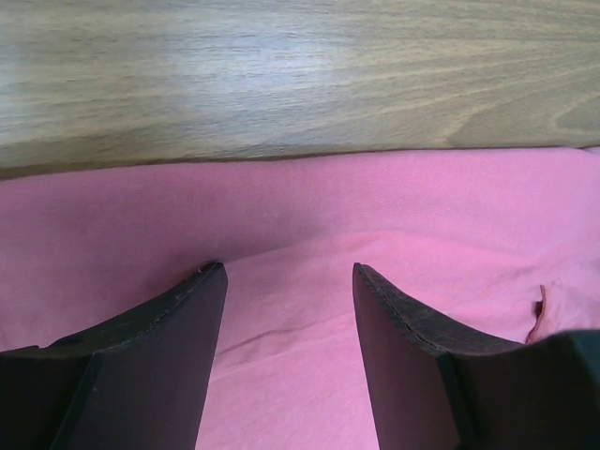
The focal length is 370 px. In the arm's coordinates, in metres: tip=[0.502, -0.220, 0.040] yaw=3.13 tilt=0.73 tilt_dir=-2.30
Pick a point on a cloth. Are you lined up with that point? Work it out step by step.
Cloth: at (478, 232)
Spot straight below the gripper: (268, 254)
Gap right in the picture ~ 0.146 m
Gap up in the picture ~ -0.017 m (measured in the arm's xy plane; from this camera angle, the point appears above the landing spot)
Picture right, in the arm's axes = (cos(yaw), sin(yaw)) = (cos(3.13), sin(3.13)) = (-1.000, 0.012)
Picture up, in the arm's axes = (-sin(yaw), cos(yaw)) = (-0.012, -1.000)
Move = gap right * picture right + gap up * picture up = 0.146 * (-1.000, 0.012) + (-0.017) * (-0.012, -1.000) = (-0.146, 0.019) m
Goal = tip + move = (0.502, -0.220) + (-0.146, 0.019) = (0.356, -0.201) m
Length of the move = sqrt((-0.146)**2 + 0.019**2) = 0.147 m
Lined up (within 0.02 m)? 0.147 >= 0.02, so no
